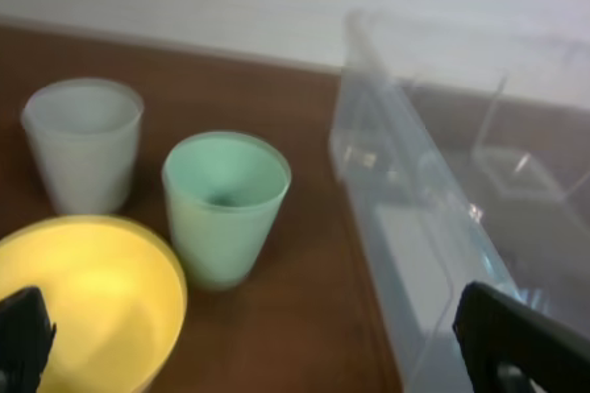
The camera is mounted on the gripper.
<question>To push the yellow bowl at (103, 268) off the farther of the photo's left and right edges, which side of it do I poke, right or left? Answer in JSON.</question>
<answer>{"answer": "left"}</answer>
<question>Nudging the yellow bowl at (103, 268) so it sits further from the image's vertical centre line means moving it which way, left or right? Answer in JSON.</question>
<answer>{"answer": "left"}</answer>
